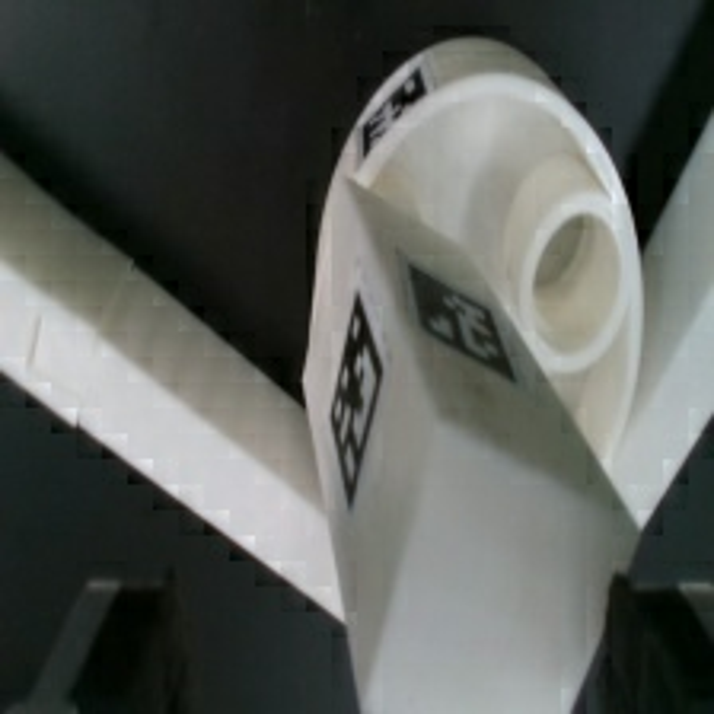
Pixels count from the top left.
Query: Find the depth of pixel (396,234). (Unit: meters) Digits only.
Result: 0.117
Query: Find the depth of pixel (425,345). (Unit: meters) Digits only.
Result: 0.087
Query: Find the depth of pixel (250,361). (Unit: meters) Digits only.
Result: 0.185
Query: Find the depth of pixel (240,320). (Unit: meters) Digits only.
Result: 0.181
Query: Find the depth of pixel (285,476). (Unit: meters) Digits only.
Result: 0.166
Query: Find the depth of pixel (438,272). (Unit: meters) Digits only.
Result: 0.113
